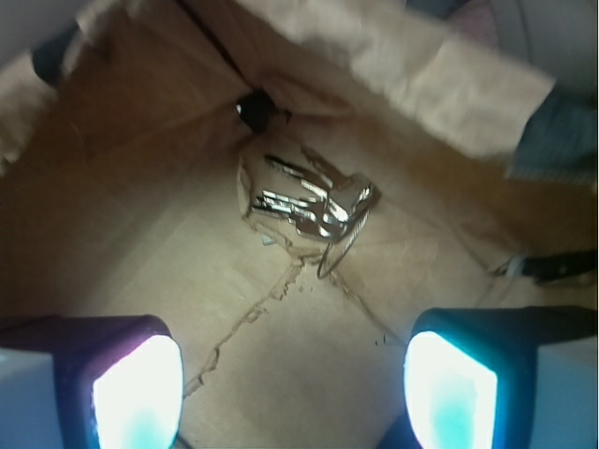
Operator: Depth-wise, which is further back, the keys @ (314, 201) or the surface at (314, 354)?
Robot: the keys @ (314, 201)
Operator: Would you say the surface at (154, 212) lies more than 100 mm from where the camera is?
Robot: yep
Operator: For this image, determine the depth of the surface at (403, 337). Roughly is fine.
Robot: about 144 mm
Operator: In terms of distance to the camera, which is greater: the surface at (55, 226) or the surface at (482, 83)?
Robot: the surface at (55, 226)
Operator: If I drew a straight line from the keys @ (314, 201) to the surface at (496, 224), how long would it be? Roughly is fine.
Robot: about 86 mm
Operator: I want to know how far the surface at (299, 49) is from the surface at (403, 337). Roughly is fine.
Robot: about 129 mm
